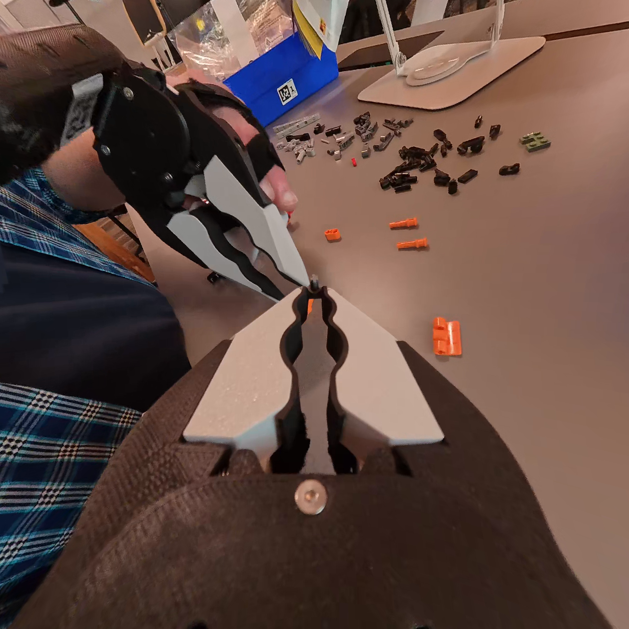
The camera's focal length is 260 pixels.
For this image, is the camera closer to the tiny dark grey pin at column 314, row 283 or not, when compared with the desk at column 510, row 289? Return a boolean.
true
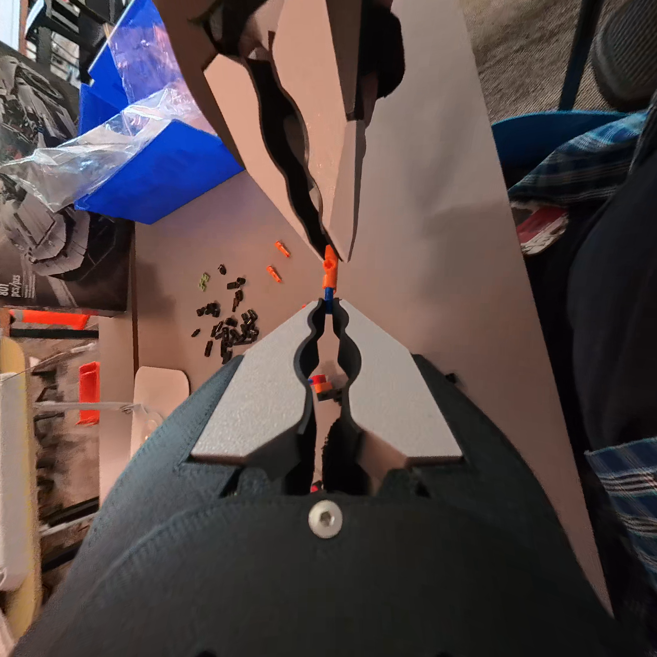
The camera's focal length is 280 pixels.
For this image, is the camera closer to the spot at column 182, row 48 or not, when compared with the spot at column 82, row 421? Return a boolean.
true
